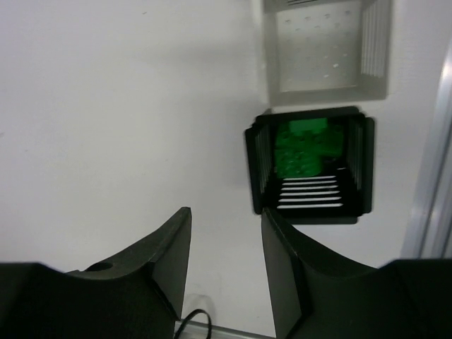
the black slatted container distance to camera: 9.2 in
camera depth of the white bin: 10.2 in
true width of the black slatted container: 3.3 in
